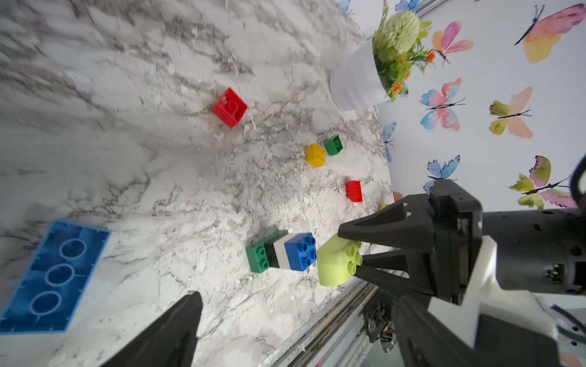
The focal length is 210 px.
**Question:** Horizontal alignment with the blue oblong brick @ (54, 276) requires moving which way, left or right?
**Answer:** left

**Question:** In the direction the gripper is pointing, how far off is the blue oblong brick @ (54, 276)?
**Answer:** 3.6 centimeters along the approach axis.

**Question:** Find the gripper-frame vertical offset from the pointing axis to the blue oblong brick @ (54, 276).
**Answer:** Shift 2.4 centimeters down.

